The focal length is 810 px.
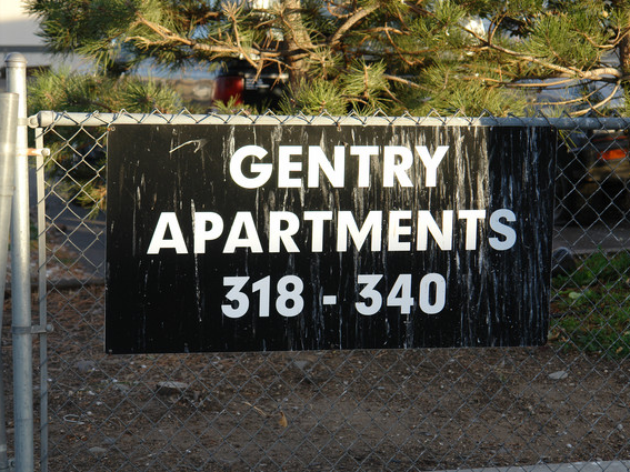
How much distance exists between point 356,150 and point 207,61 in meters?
3.07

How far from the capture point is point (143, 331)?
9.26ft

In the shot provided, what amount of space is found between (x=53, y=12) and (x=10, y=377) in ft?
7.48

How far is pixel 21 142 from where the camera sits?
8.26 feet

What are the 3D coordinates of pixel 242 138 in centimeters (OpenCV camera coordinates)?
(-25, -34, 282)

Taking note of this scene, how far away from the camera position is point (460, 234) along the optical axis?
120 inches

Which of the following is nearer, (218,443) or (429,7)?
(218,443)

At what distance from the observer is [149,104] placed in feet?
15.6

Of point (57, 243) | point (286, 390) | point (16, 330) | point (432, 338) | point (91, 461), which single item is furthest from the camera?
point (57, 243)

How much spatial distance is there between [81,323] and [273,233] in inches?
141

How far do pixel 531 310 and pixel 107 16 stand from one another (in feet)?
9.29

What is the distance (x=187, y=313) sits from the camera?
2.85 metres

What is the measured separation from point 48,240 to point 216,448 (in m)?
5.00

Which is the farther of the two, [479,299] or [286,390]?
[286,390]

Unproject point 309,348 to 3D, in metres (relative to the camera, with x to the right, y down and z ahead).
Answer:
(-0.02, 0.41, 2.96)

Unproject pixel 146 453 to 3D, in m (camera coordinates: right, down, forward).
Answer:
(-0.83, 1.06, 3.95)

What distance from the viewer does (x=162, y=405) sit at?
4541mm

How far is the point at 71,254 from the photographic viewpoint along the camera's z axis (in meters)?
8.07

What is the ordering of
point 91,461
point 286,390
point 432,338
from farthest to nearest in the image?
point 286,390 → point 91,461 → point 432,338

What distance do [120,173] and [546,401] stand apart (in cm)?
309

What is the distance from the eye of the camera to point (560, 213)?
9150mm

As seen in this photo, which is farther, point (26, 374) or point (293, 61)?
point (293, 61)

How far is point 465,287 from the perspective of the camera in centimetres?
307
